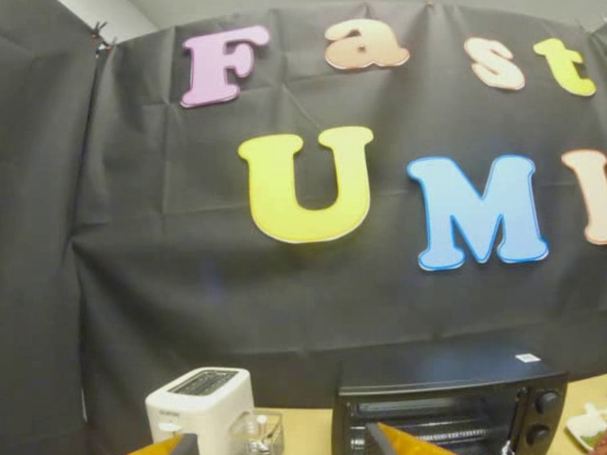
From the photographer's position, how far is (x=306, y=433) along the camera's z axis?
0.663 m

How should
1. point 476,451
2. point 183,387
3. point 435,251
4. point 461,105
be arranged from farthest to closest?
point 461,105 → point 435,251 → point 183,387 → point 476,451

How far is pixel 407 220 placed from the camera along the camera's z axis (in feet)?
2.925

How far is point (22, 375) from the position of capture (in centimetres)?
60.6

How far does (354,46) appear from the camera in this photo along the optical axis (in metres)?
1.093

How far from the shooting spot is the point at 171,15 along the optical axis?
251.0 centimetres

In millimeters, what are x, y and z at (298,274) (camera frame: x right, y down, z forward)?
(-12, 130, 888)

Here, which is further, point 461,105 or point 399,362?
point 461,105

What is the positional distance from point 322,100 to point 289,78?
156 mm

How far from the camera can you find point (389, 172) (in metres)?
0.937

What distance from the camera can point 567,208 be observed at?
0.839 metres

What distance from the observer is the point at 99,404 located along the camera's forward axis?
2.877 ft

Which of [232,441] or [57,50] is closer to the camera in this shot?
[232,441]

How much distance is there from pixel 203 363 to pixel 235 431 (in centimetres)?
38.8

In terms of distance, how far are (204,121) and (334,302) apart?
2.357 feet

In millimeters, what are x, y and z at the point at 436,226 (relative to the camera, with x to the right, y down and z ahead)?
(334, -9, 876)

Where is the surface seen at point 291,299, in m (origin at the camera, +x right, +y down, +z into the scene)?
(-0.028, 0.200, 0.877)

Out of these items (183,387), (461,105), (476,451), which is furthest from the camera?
(461,105)

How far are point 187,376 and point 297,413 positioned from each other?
12.47 inches

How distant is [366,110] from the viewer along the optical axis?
100.7 centimetres

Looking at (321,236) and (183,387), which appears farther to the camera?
(321,236)

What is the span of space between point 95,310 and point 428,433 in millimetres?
928

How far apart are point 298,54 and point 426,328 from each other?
1033mm
